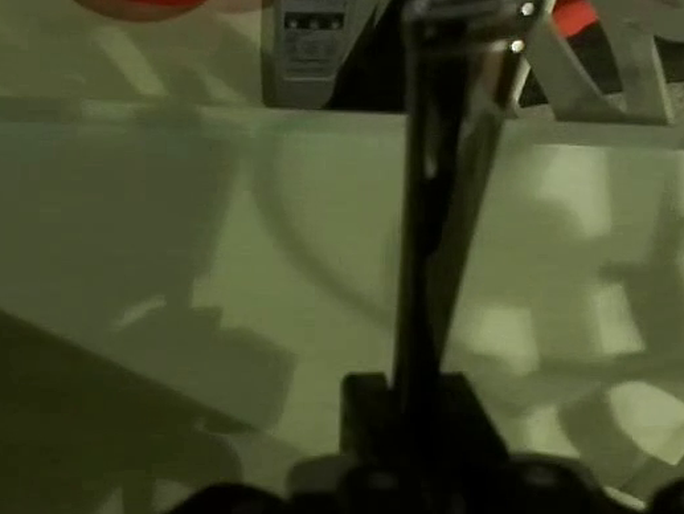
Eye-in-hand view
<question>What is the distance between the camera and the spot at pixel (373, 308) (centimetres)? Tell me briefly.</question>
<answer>In this image, the depth of the spot at pixel (373, 308) is roughly 31.4 cm.</answer>
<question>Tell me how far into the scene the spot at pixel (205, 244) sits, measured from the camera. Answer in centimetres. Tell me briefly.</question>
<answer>The estimated depth of the spot at pixel (205, 244) from the camera is 28.5 cm.</answer>
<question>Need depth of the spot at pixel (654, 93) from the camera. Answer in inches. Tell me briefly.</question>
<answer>In this image, the depth of the spot at pixel (654, 93) is roughly 17.7 in.</answer>
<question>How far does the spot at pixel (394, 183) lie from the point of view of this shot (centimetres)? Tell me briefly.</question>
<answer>The depth of the spot at pixel (394, 183) is 28.1 cm.</answer>
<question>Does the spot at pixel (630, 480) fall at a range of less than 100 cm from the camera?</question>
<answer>Yes.</answer>
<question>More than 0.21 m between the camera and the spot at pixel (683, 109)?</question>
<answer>Yes.</answer>
